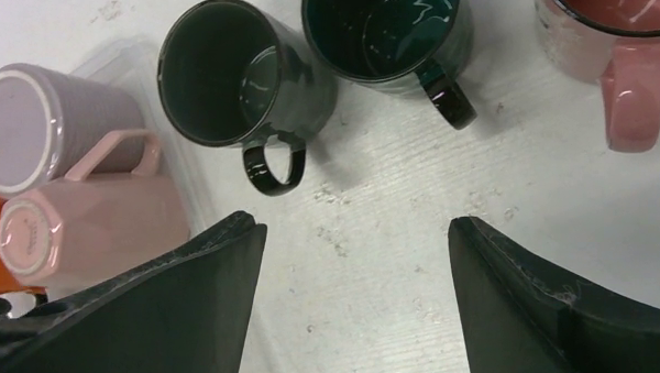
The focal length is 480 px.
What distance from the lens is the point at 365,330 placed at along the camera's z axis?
0.346 meters

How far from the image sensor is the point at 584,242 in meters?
0.284

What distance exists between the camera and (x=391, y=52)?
324 mm

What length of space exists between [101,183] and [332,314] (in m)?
0.191

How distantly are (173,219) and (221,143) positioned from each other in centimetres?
13.0

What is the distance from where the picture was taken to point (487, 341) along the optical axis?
0.108 meters

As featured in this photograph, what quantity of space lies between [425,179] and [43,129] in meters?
0.273

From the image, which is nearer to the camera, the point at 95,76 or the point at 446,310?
the point at 446,310

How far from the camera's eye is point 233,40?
1.087 feet

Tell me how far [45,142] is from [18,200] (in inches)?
1.90

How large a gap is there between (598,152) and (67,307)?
0.953 feet

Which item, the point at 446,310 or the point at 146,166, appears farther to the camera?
the point at 146,166

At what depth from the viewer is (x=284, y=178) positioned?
37.0 cm

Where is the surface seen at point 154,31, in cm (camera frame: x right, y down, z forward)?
(-15.2, -13.5, 41.9)

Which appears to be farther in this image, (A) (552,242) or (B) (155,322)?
(A) (552,242)

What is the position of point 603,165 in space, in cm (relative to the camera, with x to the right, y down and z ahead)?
(16.7, -1.3, 27.8)

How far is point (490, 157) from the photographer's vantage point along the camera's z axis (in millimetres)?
306

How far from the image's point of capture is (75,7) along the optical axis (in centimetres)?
45.8

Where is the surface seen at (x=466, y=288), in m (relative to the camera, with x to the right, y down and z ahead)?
(0.037, 0.027, 0.126)

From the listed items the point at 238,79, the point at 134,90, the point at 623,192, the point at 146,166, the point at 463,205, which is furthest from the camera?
the point at 134,90

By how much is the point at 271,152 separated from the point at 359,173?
0.075 metres

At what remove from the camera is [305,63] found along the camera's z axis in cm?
30.0

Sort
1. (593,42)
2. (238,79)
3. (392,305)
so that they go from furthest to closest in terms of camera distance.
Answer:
(238,79) → (392,305) → (593,42)
